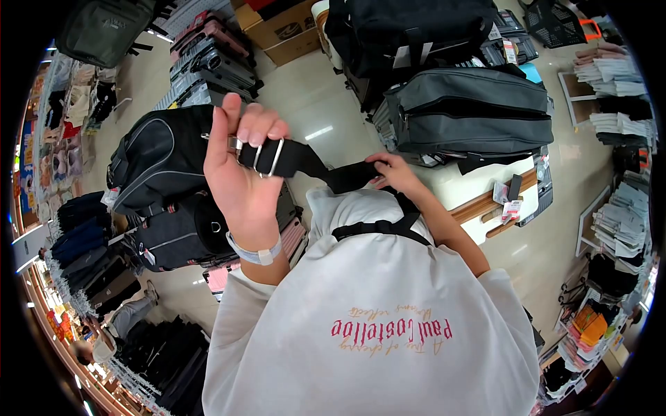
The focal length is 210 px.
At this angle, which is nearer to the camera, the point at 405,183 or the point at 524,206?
the point at 405,183

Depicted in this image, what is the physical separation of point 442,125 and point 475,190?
314mm

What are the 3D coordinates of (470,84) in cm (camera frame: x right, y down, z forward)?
(27.6, -24.8, 33.7)

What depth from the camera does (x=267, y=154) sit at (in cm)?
19.2

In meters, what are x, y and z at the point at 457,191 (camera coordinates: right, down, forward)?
(0.357, -0.033, 0.579)

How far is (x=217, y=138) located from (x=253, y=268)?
199 millimetres

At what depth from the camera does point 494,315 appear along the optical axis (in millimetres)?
180

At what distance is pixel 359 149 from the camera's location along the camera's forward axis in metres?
1.297

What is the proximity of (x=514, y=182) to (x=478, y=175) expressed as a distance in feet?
0.504

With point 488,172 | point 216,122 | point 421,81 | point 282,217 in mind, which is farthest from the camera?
point 282,217

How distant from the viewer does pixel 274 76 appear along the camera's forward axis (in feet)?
3.796

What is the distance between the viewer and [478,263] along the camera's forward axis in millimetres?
326

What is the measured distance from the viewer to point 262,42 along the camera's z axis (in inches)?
30.57

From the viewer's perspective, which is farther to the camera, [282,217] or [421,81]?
[282,217]

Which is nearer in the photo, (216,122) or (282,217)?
(216,122)

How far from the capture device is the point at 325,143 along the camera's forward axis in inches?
51.13

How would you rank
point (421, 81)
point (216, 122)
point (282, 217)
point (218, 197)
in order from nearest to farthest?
1. point (216, 122)
2. point (218, 197)
3. point (421, 81)
4. point (282, 217)

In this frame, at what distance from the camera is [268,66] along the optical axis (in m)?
1.135

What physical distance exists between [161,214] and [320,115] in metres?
1.041

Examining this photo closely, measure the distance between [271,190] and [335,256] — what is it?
129 mm

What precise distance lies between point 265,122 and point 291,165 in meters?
0.057

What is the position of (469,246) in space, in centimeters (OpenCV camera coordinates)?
(24.8, 8.4, 35.0)

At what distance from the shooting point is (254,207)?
0.201 m
